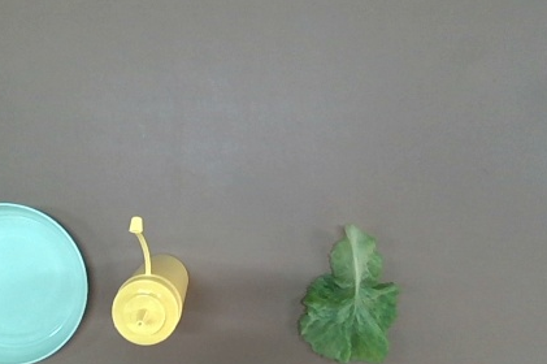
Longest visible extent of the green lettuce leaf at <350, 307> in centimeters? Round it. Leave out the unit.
16
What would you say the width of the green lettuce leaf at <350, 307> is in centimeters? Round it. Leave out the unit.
11
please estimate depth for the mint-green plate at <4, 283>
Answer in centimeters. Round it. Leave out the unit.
62
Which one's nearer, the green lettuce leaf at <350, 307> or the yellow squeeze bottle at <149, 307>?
yellow squeeze bottle
